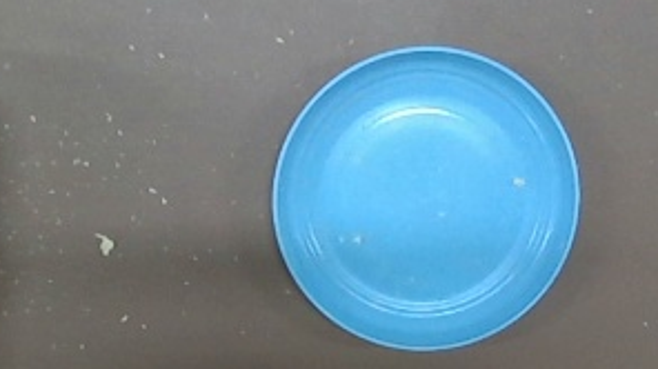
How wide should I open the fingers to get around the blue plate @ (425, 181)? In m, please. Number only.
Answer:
0.198
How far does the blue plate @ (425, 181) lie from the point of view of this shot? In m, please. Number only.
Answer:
0.571
